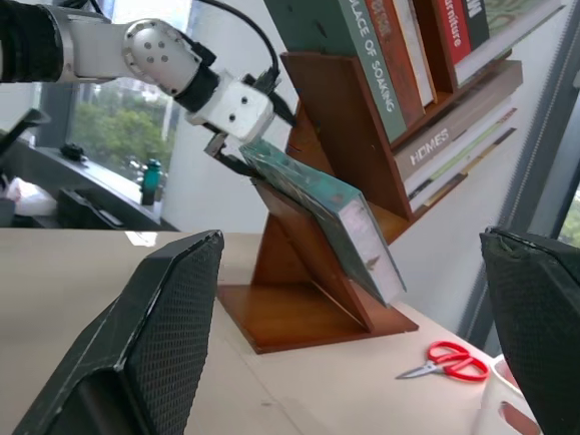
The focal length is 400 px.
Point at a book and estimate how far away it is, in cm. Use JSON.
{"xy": [339, 207], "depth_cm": 37.9}
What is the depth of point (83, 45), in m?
0.34
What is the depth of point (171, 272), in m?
0.07
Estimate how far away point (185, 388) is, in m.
0.07
